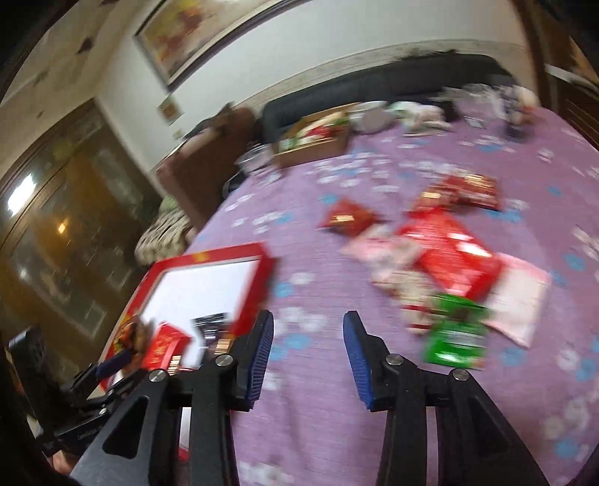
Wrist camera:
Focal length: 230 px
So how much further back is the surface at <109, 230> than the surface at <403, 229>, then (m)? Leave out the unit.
1.962

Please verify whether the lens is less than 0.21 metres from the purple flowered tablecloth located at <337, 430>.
Yes

